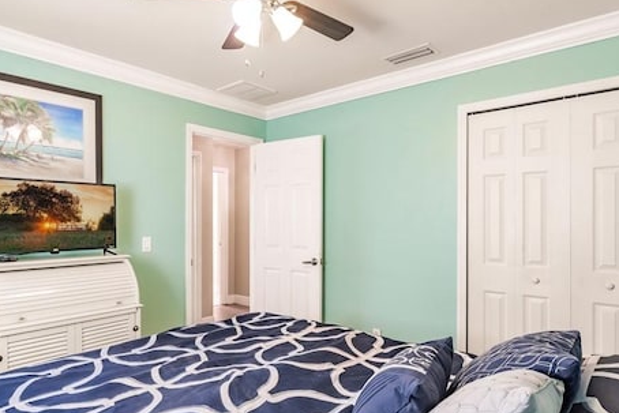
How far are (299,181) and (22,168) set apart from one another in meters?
2.14

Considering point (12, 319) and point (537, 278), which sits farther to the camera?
point (537, 278)

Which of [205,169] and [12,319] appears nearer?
[12,319]

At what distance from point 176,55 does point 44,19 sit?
80cm

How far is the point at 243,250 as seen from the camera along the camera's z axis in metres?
6.30

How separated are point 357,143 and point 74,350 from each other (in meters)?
2.63

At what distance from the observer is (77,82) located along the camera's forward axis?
114 inches

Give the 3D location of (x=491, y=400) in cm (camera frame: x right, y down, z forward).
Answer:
(40, 42, 87)

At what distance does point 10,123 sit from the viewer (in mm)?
2550

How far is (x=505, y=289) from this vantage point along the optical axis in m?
2.79

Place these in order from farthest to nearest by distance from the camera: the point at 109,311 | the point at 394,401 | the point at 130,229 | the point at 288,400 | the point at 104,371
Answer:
1. the point at 130,229
2. the point at 109,311
3. the point at 104,371
4. the point at 288,400
5. the point at 394,401

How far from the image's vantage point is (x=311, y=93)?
3.80 metres

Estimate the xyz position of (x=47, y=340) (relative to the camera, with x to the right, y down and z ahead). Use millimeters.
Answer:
(-1525, 778, 2263)

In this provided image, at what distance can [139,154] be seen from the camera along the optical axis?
3.22m

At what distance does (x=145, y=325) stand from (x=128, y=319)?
56 centimetres

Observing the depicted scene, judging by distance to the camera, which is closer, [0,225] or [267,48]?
[0,225]

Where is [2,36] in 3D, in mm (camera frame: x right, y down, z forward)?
(-1917, -1055, 2532)

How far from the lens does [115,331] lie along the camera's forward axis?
8.49 ft

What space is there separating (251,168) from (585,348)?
3.10 m

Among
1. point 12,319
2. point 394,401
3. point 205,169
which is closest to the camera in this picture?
point 394,401

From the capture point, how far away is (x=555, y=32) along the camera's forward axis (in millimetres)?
2613

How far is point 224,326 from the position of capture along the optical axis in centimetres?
223

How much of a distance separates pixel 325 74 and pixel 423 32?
0.91m
